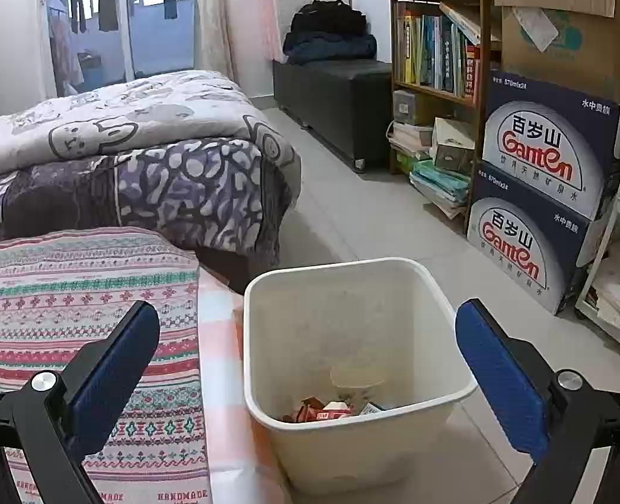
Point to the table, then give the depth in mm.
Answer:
(43, 285), 416 mm

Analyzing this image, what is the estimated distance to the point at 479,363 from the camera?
93 millimetres

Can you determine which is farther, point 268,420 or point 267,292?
point 267,292

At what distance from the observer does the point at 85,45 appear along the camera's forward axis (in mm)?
2020

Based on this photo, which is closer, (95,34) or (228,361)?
(228,361)

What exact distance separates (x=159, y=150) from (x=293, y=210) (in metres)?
0.604

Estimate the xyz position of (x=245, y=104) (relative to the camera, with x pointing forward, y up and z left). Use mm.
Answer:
(843, 361, 161)

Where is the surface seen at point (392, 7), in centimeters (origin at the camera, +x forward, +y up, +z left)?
(103.4, 83.4, -29.1)

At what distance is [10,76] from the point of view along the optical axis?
1839 mm

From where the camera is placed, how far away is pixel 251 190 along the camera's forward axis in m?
0.651

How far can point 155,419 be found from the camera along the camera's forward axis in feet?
0.931

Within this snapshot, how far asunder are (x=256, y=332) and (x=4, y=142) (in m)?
0.752

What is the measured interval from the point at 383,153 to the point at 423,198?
272 millimetres

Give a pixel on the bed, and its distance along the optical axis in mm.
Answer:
(73, 160), 613 mm

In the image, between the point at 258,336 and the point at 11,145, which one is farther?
the point at 11,145

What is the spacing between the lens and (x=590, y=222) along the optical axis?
0.560 meters

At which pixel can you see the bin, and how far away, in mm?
[357,338], 522 mm

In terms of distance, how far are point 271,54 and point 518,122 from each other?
1.911 metres

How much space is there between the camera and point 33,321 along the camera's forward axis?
14.63 inches

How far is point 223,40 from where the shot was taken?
2.142 metres
